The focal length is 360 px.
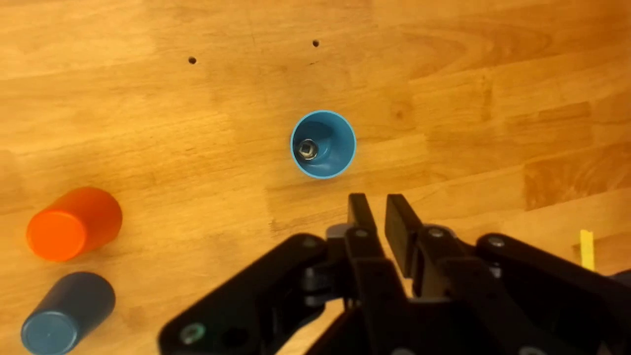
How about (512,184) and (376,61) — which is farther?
(512,184)

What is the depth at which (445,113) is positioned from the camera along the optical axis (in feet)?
1.689

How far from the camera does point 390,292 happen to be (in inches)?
3.53

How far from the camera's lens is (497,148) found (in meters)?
0.535

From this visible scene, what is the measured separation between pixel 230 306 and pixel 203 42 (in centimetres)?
42.9

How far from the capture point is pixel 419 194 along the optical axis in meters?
0.525

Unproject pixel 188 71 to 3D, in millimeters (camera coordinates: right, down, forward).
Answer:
(-159, -135, 451)

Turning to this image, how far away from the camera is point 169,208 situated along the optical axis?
0.470 meters

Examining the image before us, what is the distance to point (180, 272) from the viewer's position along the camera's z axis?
48.2cm

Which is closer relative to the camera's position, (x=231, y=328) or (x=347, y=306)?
(x=231, y=328)

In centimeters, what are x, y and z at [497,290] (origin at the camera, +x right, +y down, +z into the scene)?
(4.5, 2.8, 9.1)

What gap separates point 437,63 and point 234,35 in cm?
27.4

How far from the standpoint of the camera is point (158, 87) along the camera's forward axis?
0.448 metres

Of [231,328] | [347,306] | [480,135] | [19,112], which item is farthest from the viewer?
[480,135]

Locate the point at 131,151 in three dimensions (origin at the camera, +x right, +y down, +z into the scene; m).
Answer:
(-0.231, -0.035, 0.454)

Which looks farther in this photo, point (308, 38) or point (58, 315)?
point (308, 38)

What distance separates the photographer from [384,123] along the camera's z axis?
502mm

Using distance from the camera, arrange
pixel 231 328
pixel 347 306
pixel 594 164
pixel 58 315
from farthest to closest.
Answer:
pixel 594 164 > pixel 58 315 > pixel 347 306 > pixel 231 328

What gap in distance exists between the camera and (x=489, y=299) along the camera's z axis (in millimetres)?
87

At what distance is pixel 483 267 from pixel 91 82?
1.579 ft

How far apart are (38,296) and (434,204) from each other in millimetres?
540

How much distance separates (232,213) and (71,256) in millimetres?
182

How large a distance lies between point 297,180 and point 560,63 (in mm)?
424
